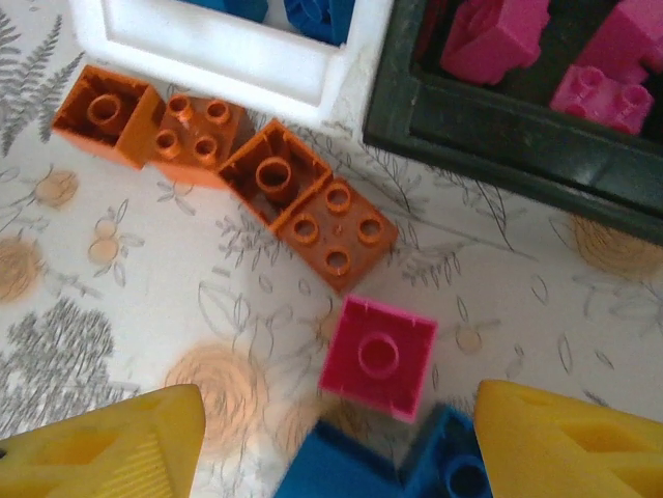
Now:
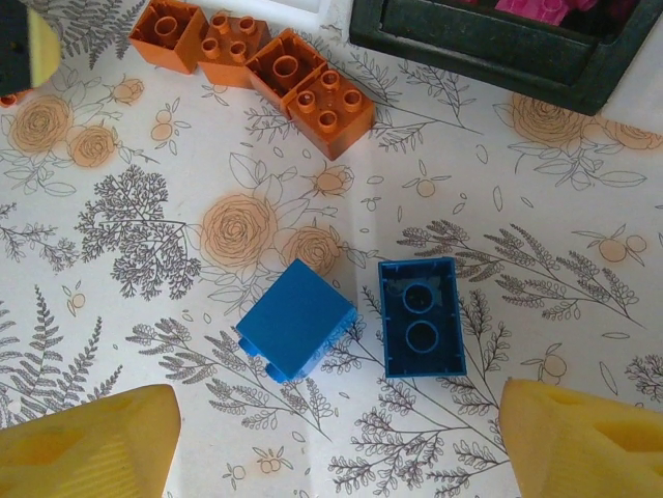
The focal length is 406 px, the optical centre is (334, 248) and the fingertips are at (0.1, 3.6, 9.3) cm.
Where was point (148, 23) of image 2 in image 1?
[80, 103]
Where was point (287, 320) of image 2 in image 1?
out of view
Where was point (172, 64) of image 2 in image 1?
[115, 157]
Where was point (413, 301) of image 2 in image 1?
out of view
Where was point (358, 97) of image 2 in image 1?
[379, 226]
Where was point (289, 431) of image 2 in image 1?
out of view
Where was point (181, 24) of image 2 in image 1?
[127, 103]
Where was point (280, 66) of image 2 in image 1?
[265, 174]
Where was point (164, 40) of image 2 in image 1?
[102, 130]
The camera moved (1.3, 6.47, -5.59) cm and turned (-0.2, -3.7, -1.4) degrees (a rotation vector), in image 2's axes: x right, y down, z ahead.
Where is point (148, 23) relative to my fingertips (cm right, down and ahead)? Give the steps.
Same point in image 1: (80, 103)
Lens distortion: small
Corrected for the turn = (80, 103) rotated by (0.2, 3.7, 1.4) degrees = (118, 101)
Shift in y = 101 - 23 = 78 px
Pixels from centre = 101 - 248 = -147 px
Depth = (focal length * move down - pixels from centre * move ahead) / shift = (406 * 6.47 - (-147) * (-5.59)) / 78 = (2626.82 - 821.73) / 78 = 1805.09 / 78 = 23.1 cm
Right of the camera ≈ -10.8 cm
Down from the camera ≈ -12.9 cm
From the fingertips = (right, down, depth) - fingertips = (-10.8, -12.9, 23.1) - (0.1, 3.6, 9.3) = (-10.9, -16.5, 13.8) cm
Is that point where the fingertips would close? no
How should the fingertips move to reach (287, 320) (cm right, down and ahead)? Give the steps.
Same point in image 1: out of view, so can't triangulate
Depth ≈ 16.2 cm
Right of the camera = (x - centre x) * depth / focal length = (287 - 334) * 16.2 / 406 = -1.9 cm
Down from the camera = (y - centre y) * depth / focal length = (320 - 248) * 16.2 / 406 = 2.9 cm
From the fingertips = (right, down, depth) - fingertips = (-1.9, 2.9, 16.2) - (0.1, 3.6, 9.3) = (-2.0, -0.7, 6.9) cm
Is that point where the fingertips would close? no
